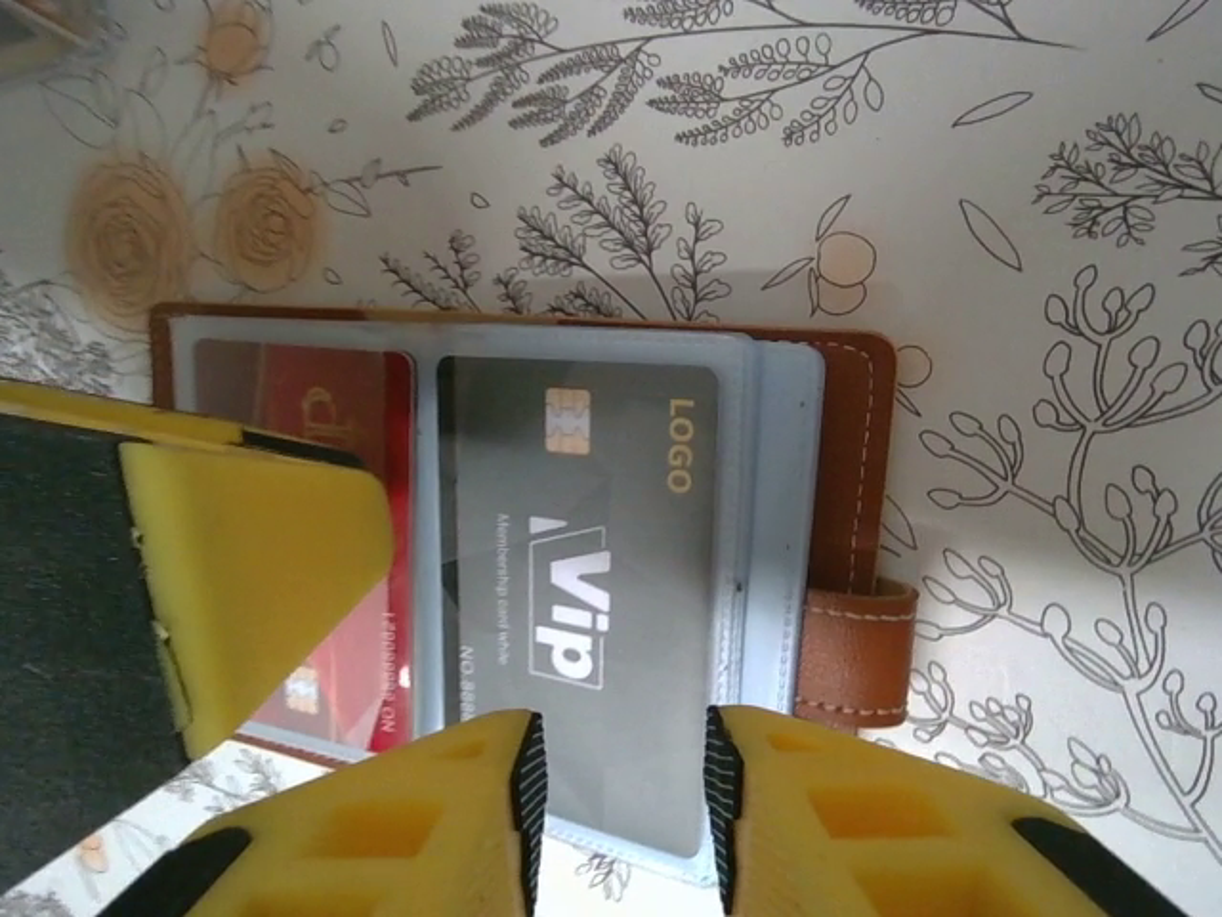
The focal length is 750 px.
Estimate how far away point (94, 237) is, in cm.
17.6
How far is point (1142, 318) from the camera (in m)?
0.110
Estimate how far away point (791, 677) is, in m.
0.121
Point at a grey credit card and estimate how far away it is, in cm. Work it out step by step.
Pixel: (579, 476)
Edge pixels: (567, 819), (579, 363)
Size in the image = √((579 - 567)² + (819 - 363)²) = 456 px
True size ≈ 8.7 cm
Depth = focal length · true size / size in the image = 750 · 8.7 / 456 = 14.3 cm
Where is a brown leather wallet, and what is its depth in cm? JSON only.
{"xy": [854, 660], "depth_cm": 11.8}
